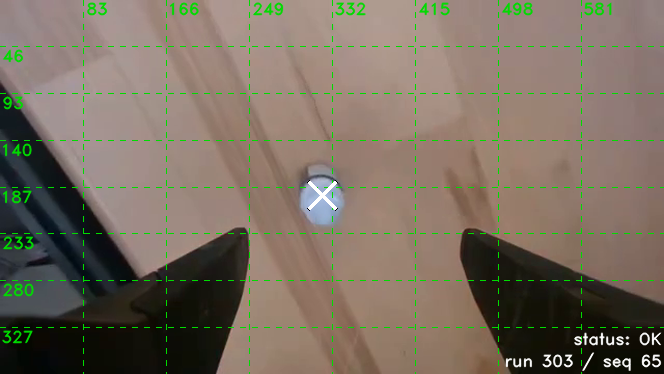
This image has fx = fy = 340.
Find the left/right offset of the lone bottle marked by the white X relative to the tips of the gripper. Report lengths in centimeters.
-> left 1.5 centimetres
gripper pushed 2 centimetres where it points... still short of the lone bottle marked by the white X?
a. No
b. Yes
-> b
